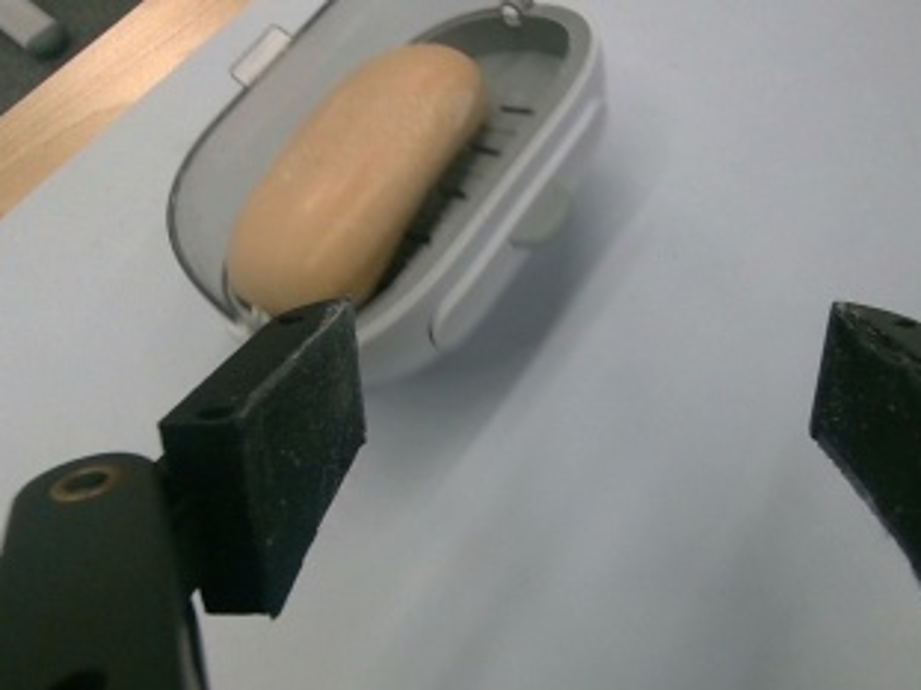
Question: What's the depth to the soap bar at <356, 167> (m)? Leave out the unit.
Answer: 0.162

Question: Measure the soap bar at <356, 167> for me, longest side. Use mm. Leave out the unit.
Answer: 87

